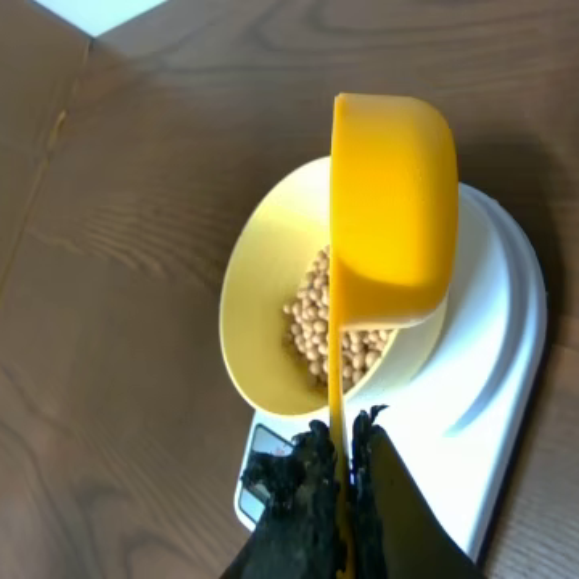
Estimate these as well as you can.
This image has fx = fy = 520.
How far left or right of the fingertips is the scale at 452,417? 5.2 cm right.
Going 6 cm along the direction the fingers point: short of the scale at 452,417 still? Yes.
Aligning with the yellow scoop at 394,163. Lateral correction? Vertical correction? 1.5 cm right; 4.8 cm up.
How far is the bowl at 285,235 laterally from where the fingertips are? 2.4 cm left.
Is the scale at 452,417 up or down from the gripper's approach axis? Down.
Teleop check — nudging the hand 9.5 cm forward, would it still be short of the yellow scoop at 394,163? No.
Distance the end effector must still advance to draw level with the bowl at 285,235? 19.1 cm.
